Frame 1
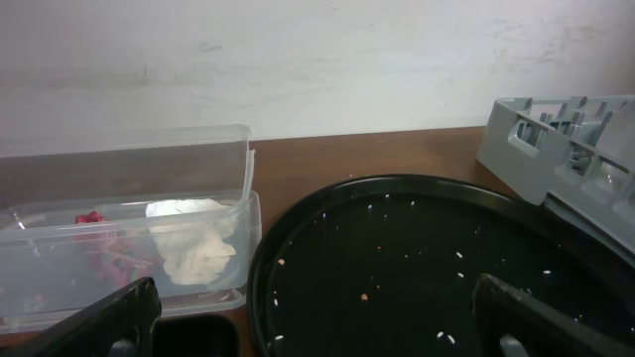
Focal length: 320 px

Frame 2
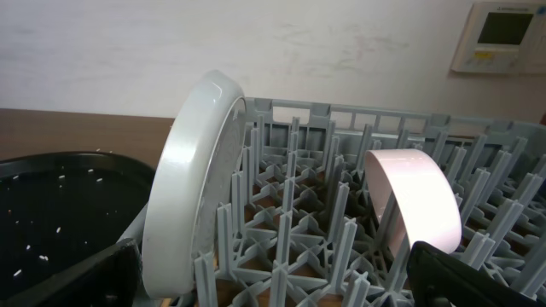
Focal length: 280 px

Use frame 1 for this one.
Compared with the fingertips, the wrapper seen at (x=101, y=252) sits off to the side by 6.5 in to the left.
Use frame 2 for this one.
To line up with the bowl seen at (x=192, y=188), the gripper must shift left.
